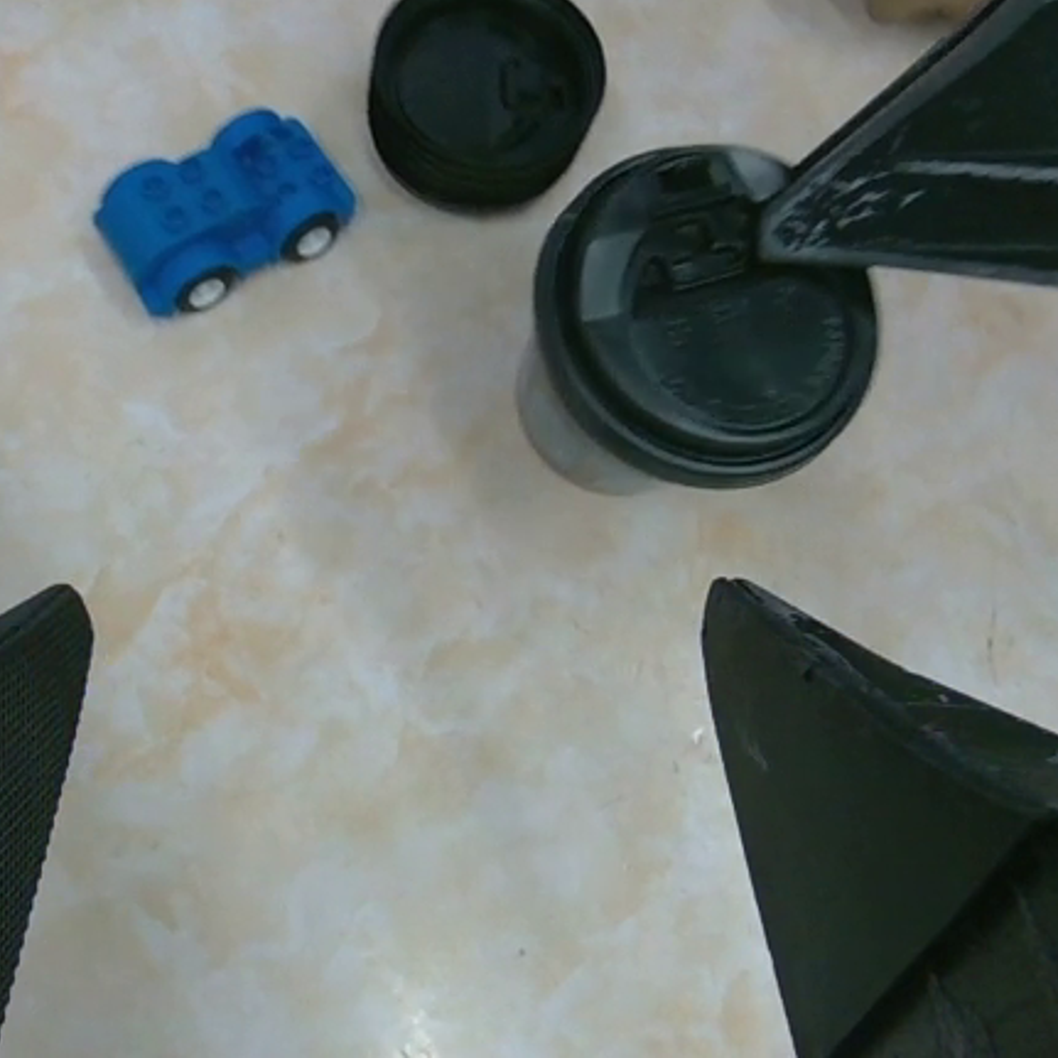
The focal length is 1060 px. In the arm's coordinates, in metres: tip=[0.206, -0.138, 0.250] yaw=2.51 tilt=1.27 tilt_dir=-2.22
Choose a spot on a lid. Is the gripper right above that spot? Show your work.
Lid: at (705, 347)
Going straight down, the gripper lands at: (356, 788)
Error right in the picture ≈ 0.080 m
Error up in the picture ≈ 0.088 m
Picture right, in the arm's axes = (cos(yaw), sin(yaw)) = (cos(2.51), sin(2.51)) = (-0.807, 0.590)
Picture up, in the arm's axes = (-sin(yaw), cos(yaw)) = (-0.590, -0.807)
Move = error right * picture right + error up * picture up = 0.080 * (-0.807, 0.590) + 0.088 * (-0.590, -0.807) = (-0.116, -0.024) m
New position = tip + move = (0.206, -0.138) + (-0.116, -0.024) = (0.090, -0.162) m
Distance to move = sqrt((-0.116)^2 + (-0.024)^2) = 0.118 m
Lined up (within 0.02 m)? 0.118 >= 0.02, so no
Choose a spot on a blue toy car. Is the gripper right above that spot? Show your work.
Blue toy car: at (236, 209)
Going straight down, the gripper lands at: (356, 788)
Error right in the picture ≈ -0.050 m
Error up in the picture ≈ 0.207 m
Picture right, in the arm's axes = (cos(yaw), sin(yaw)) = (cos(2.51), sin(2.51)) = (-0.807, 0.590)
Picture up, in the arm's axes = (-sin(yaw), cos(yaw)) = (-0.590, -0.807)
Move = error right * picture right + error up * picture up = -0.050 * (-0.807, 0.590) + 0.207 * (-0.590, -0.807) = (-0.082, -0.197) m
New position = tip + move = (0.206, -0.138) + (-0.082, -0.197) = (0.124, -0.335) m
Distance to move = sqrt((-0.082)^2 + (-0.197)^2) = 0.213 m
Lined up (within 0.02 m)? 0.213 >= 0.02, so no
